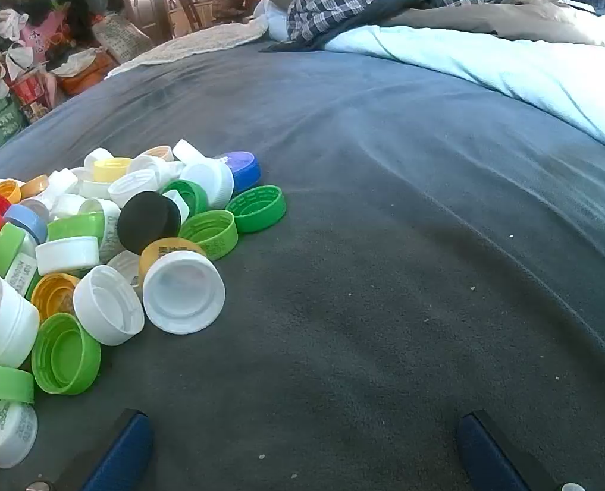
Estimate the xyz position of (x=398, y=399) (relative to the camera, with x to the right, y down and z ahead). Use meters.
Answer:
(0.029, 0.046, 0.100)

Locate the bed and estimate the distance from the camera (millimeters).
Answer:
(370, 266), 148 millimeters

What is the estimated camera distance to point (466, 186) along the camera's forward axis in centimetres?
19.8

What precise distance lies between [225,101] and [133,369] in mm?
334

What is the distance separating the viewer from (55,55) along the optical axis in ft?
3.895

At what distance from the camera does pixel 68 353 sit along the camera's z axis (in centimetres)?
11.2

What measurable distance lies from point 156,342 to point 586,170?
325 mm

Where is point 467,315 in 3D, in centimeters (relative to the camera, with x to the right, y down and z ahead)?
(6.1, 2.4, 12.4)

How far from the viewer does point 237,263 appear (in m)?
0.157

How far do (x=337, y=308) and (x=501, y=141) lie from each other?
0.753 ft

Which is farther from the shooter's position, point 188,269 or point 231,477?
point 188,269

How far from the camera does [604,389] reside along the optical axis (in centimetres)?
9.2

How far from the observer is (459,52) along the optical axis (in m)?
0.436

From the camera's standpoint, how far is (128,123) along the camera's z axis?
0.374 meters

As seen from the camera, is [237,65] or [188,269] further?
[237,65]

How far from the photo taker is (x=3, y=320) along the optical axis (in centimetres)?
9.9

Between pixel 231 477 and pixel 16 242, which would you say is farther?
pixel 16 242

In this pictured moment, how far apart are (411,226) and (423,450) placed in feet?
0.347
